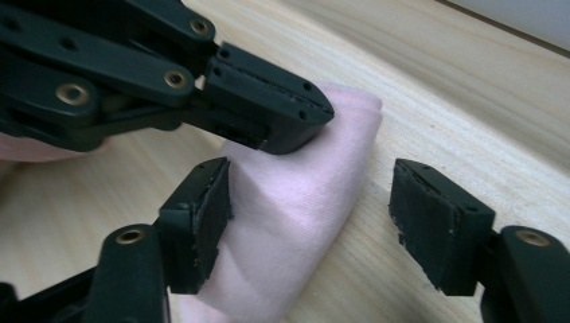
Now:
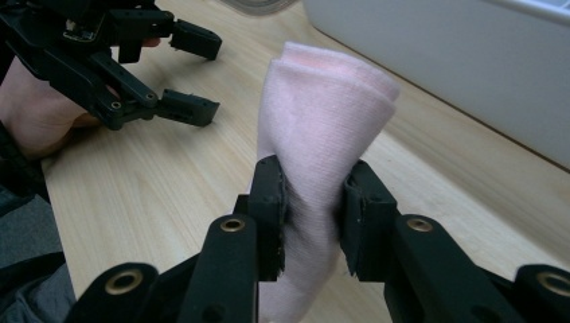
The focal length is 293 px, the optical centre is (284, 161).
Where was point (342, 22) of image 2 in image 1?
out of view
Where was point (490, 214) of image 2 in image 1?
out of view
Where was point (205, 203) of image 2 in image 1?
hidden
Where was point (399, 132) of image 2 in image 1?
[442, 82]
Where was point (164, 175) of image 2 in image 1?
[107, 172]
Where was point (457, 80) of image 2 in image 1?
out of view
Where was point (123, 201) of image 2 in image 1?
[52, 214]
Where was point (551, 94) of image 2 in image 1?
out of view
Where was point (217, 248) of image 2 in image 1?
on the gripper
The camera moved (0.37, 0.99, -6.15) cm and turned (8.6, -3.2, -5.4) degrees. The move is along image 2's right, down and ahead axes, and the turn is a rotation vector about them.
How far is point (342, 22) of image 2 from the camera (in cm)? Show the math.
Match in image 1: out of view, so can't triangulate
Depth by eye: about 21.6 cm
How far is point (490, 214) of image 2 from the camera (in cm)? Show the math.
Match in image 1: out of view, so can't triangulate
Depth by eye: about 14.9 cm
